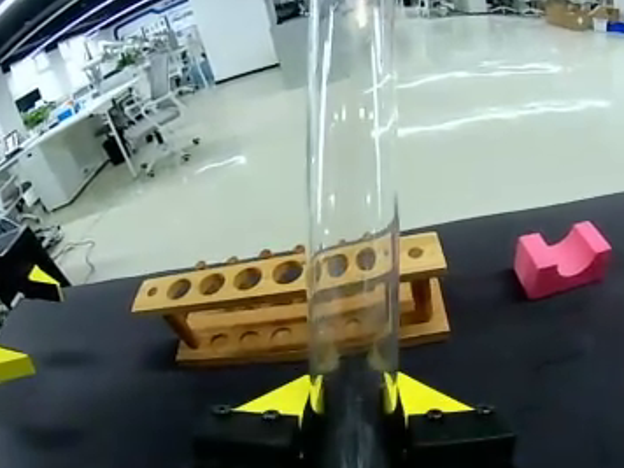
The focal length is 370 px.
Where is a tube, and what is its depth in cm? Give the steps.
Position in the image: (354, 207)
Endpoints: (309, 274), (398, 274)
Span in pixels = 398 - 309 = 89 px
Actual span ≈ 2.1 cm
Distance from the camera = focal length · actual span / span in pixels = 370 · 2.1 / 89 = 8.7 cm
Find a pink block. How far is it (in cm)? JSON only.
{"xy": [549, 269], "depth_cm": 27.0}
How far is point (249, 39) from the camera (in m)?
4.214
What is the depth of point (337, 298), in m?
0.086
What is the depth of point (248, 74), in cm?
455.0
